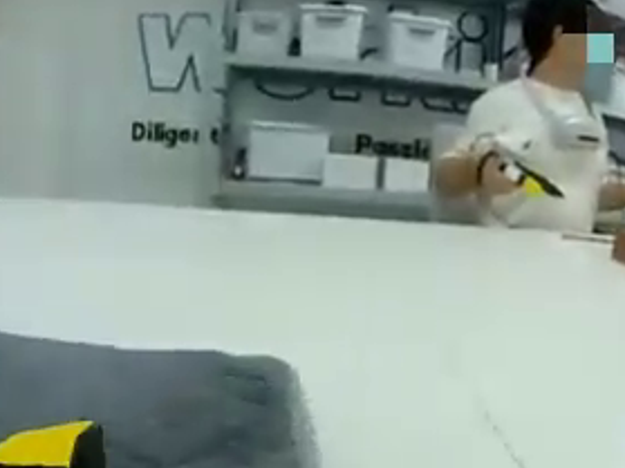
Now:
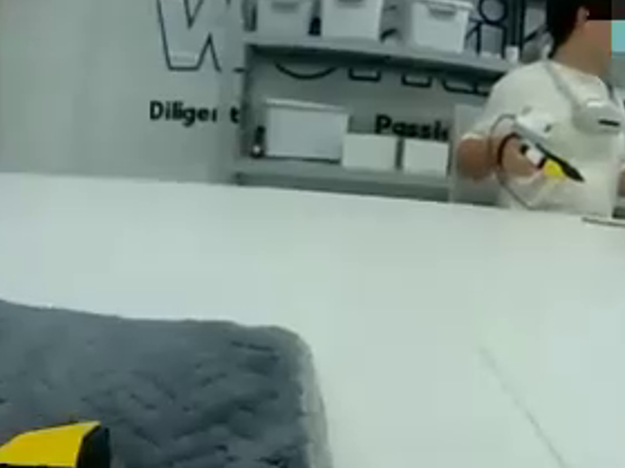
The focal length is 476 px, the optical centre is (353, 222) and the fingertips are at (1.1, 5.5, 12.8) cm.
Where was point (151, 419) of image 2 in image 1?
[148, 447]
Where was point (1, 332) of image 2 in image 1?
out of view
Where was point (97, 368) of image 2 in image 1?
[94, 398]
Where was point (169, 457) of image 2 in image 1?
out of view
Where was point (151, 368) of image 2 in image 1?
[146, 397]
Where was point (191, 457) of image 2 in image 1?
out of view
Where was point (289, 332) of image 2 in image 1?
[279, 361]
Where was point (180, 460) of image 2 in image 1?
out of view
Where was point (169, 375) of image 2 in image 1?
[164, 404]
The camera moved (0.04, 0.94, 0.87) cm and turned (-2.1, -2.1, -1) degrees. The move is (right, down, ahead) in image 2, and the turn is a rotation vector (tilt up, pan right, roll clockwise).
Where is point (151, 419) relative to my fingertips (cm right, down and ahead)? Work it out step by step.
In image 1: (148, 447)
Lens distortion: too large to triangulate
Estimated depth ≈ 17.1 cm
Right of the camera ≈ -8.3 cm
Down from the camera ≈ 8.2 cm
Offset = (right, down, depth) − fingertips = (-8.3, 8.2, 17.1) − (1.1, 5.5, 12.8) = (-9.4, 2.7, 4.3) cm
Between the fingers? no
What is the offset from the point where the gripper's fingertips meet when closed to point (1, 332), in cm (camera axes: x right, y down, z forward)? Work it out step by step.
In image 1: out of view, so can't triangulate
Estimated depth ≈ 22.2 cm
Right of the camera ≈ -21.2 cm
Down from the camera ≈ 6.6 cm
Offset = (right, down, depth) − fingertips = (-21.2, 6.6, 22.2) − (1.1, 5.5, 12.8) = (-22.3, 1.1, 9.4) cm
Between the fingers? no
